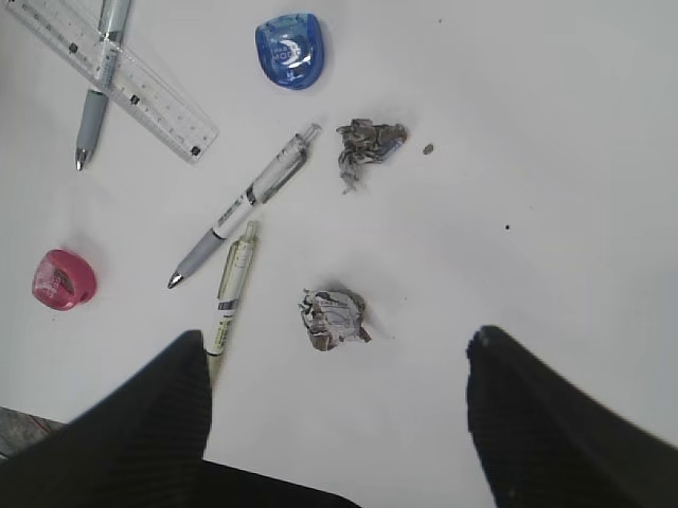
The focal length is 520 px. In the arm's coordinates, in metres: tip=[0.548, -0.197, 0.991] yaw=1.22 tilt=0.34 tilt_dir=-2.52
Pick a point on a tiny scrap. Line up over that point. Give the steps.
Tiny scrap: at (333, 312)
Where the gripper would land: (423, 200)
Error right in the picture ≈ -0.048 m
Error up in the picture ≈ -0.064 m
Picture right, in the arm's axes = (cos(yaw), sin(yaw)) = (cos(1.22), sin(1.22)) = (0.344, 0.939)
Picture up, in the arm's axes = (-sin(yaw), cos(yaw)) = (-0.939, 0.344)
Move = error right × picture right + error up × picture up = -0.048 × (0.344, 0.939) + (-0.064) × (-0.939, 0.344) = (0.044, -0.067) m
New position = tip + move = (0.548, -0.197) + (0.044, -0.067) = (0.592, -0.264) m
Distance to move = √(0.044² + (-0.067)²) = 0.080 m
Lined up to begin with (within 0.02 m)? 0.080 ≥ 0.02, so no
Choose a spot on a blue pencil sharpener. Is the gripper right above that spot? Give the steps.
Blue pencil sharpener: at (290, 50)
Where the gripper would land: (423, 200)
Error right in the picture ≈ -0.077 m
Error up in the picture ≈ 0.085 m
Picture right, in the arm's axes = (cos(yaw), sin(yaw)) = (cos(1.22), sin(1.22)) = (0.344, 0.939)
Picture up, in the arm's axes = (-sin(yaw), cos(yaw)) = (-0.939, 0.344)
Move = error right × picture right + error up × picture up = -0.077 × (0.344, 0.939) + 0.085 × (-0.939, 0.344) = (-0.106, -0.043) m
New position = tip + move = (0.548, -0.197) + (-0.106, -0.043) = (0.442, -0.240) m
Distance to move = √((-0.106)² + (-0.043)²) = 0.114 m
Lined up (within 0.02 m)? 0.114 ≥ 0.02, so no
